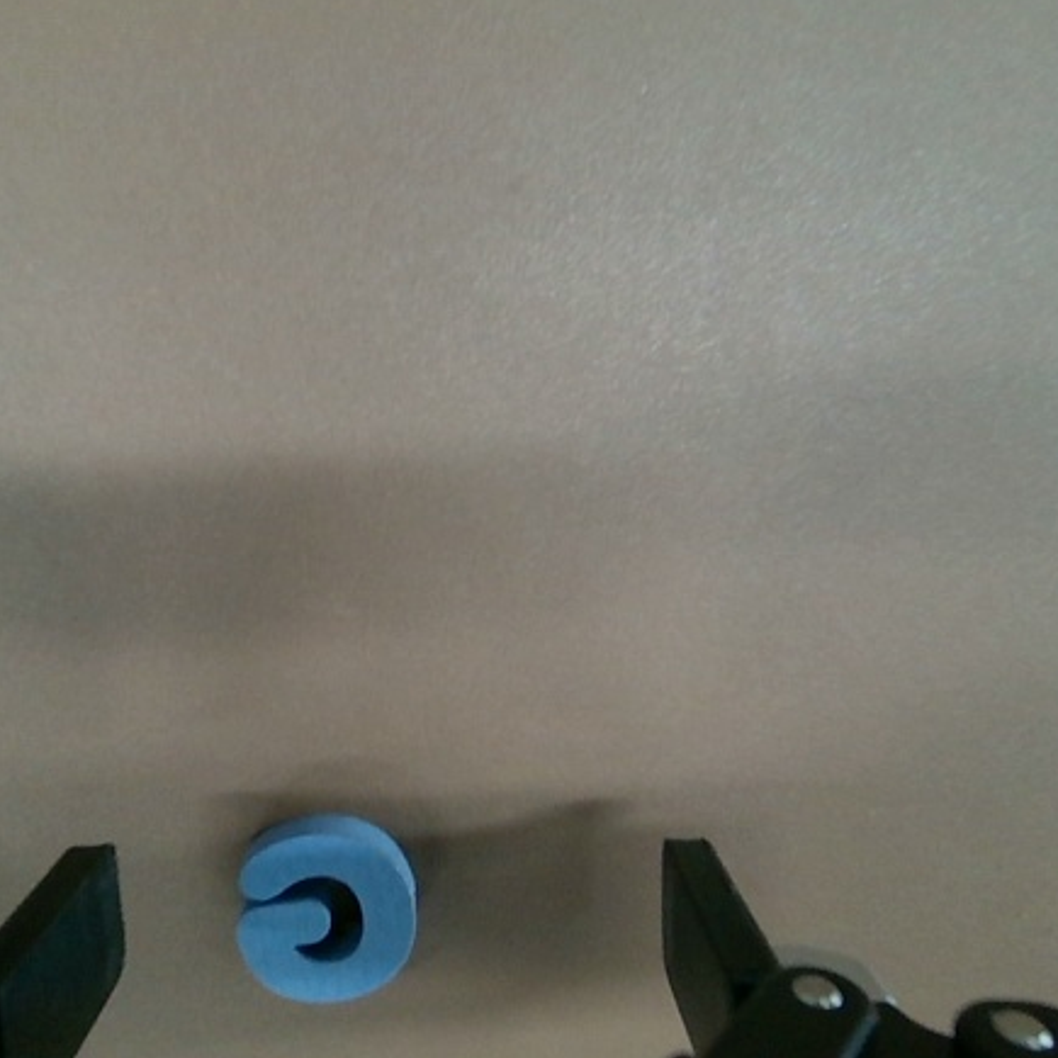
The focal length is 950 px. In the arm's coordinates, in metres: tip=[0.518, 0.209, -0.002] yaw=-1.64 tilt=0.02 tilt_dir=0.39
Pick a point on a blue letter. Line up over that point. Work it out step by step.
Blue letter: at (329, 908)
Going straight down, the gripper lands at: (390, 862)
Error right in the image ≈ -0.011 m
Error up in the image ≈ -0.009 m
Image right, in the arm's axes = (cos(yaw), sin(yaw)) = (cos(-1.64), sin(-1.64)) = (-0.069, -0.998)
Image up, in the arm's axes = (-sin(yaw), cos(yaw)) = (0.998, -0.069)
Move = error right × image right + error up × image up = -0.011 × (-0.069, -0.998) + (-0.009) × (0.998, -0.069) = (-0.008, 0.012) m
New position = tip + move = (0.518, 0.209) + (-0.008, 0.012) = (0.510, 0.221) m
Distance to move = √((-0.008)² + 0.012²) = 0.014 m
Lined up already (within 0.02 m)? 0.014 < 0.02, so yes
